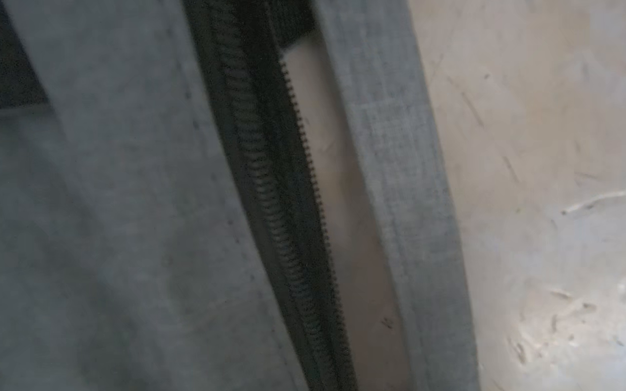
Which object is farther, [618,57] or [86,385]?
[86,385]

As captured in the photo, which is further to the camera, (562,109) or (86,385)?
(86,385)

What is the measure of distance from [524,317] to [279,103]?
0.08m

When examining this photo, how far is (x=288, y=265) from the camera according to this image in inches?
3.11

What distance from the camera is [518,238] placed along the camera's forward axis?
0.257ft

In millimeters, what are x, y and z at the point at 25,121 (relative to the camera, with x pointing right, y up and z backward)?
(-68, 16, -84)

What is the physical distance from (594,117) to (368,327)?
0.228 feet

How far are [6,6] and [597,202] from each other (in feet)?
0.43

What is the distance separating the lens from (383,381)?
90mm

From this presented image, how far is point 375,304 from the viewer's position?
0.285 feet

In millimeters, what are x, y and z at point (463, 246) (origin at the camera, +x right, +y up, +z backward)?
(38, -12, -81)

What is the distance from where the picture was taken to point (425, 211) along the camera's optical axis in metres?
0.07

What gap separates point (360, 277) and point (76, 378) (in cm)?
8.8

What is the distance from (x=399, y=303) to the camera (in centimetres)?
7.5

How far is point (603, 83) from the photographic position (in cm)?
7.2

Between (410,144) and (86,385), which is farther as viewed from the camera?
(86,385)

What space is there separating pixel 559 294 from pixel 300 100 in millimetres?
77

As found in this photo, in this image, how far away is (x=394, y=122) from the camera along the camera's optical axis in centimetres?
7.2

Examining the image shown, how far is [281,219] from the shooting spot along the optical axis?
0.08 m

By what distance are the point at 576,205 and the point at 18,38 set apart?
5.07 inches

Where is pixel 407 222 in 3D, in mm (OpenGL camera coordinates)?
(21, -6, -74)
